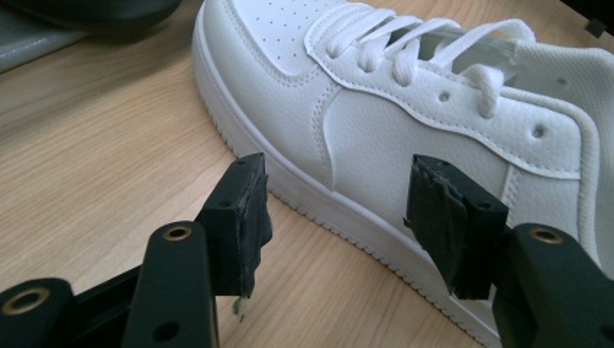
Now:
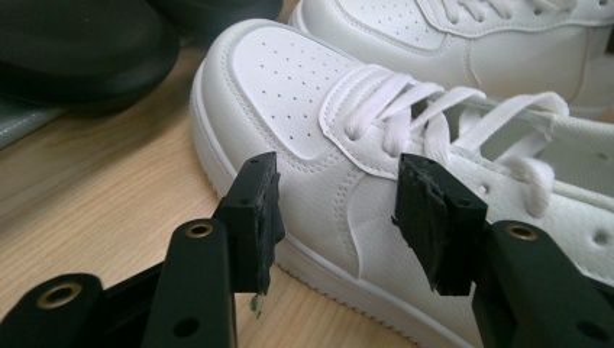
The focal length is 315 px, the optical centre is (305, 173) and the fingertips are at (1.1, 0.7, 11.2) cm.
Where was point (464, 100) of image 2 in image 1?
[439, 29]
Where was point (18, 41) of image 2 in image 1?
out of view
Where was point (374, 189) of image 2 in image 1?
[349, 101]
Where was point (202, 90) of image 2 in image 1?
[203, 18]
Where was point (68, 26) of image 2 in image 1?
out of view
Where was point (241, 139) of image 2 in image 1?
[234, 59]
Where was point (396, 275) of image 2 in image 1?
[367, 185]
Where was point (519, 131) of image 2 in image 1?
[491, 59]
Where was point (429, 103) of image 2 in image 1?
[407, 31]
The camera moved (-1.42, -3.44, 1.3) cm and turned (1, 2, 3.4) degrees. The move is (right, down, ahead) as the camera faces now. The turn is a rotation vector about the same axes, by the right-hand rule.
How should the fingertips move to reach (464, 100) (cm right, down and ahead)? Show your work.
In image 1: (439, 29)
Lens distortion: small
Corrected for the turn = (439, 29) rotated by (-1, -2, -3.4) degrees = (417, 30)
Disparity in y = 30 − 100 = -70 px
Pixels from centre = 30 − 173 = -143 px
Depth = (focal length × move down − pixels from centre × move ahead) / disparity = (315 × (-3.44) − (-143) × 1.3) / (-70) = (-1083.6 − (-185.9)) / (-70) = -897.7 / (-70) = 12.8 cm
Right of the camera = (x − centre x) × depth / focal length = (464 − 305) × 12.8 / 315 = 6.5 cm
Down from the camera = (y − centre y) × depth / focal length = (100 − 173) × 12.8 / 315 = -3.0 cm
From the fingertips = (right, down, depth) − fingertips = (6.5, -3.0, 12.8) − (1.1, 0.7, 11.2) = (5.4, -3.7, 1.6) cm
If I closed now, would that point be between the fingertips? no
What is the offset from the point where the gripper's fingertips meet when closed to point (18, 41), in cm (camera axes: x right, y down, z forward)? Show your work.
In image 1: out of view, so can't triangulate
Depth ≈ 13.6 cm
Right of the camera = (x − centre x) × depth / focal length = (18 − 305) × 13.6 / 315 = -12.4 cm
Down from the camera = (y − centre y) × depth / focal length = (41 − 173) × 13.6 / 315 = -5.7 cm
From the fingertips = (right, down, depth) − fingertips = (-12.4, -5.7, 13.6) − (1.1, 0.7, 11.2) = (-13.5, -6.4, 2.4) cm
If I closed now, would that point be between the fingertips? no
